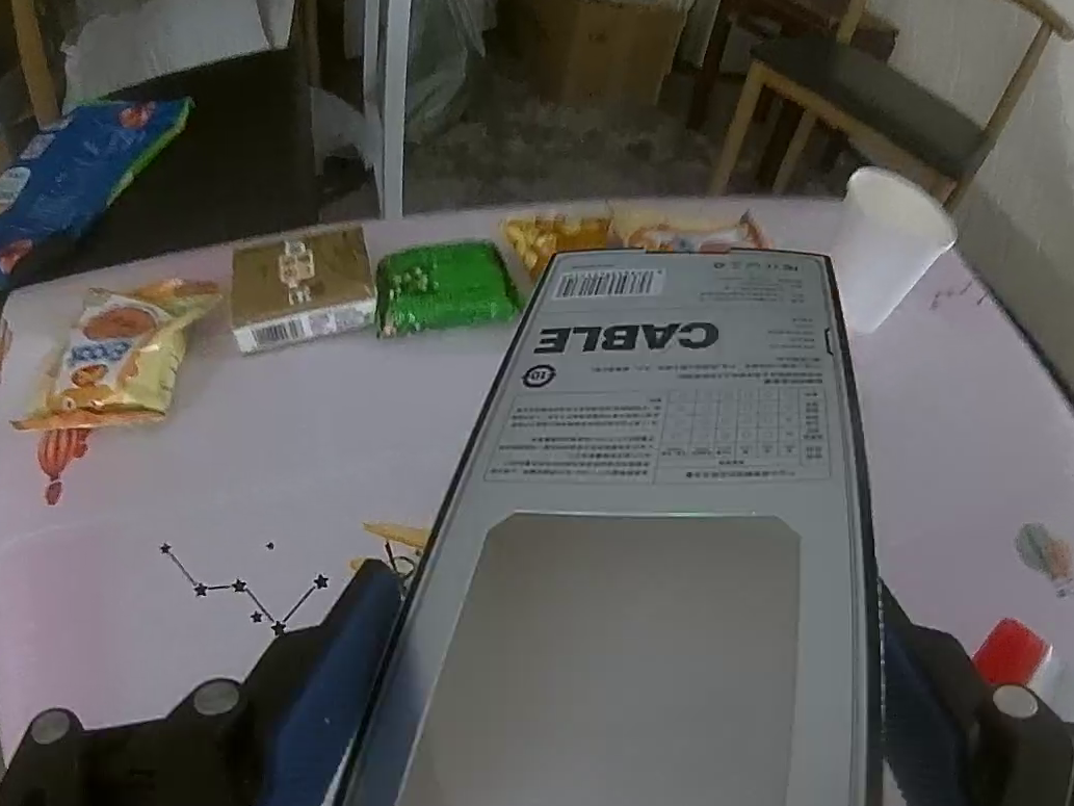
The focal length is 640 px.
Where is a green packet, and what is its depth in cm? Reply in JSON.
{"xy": [452, 281], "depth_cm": 31.1}
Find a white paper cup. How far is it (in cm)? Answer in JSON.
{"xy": [892, 230], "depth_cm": 33.0}
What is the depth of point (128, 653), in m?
0.185
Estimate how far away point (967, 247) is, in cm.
138.0
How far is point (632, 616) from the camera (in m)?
0.089
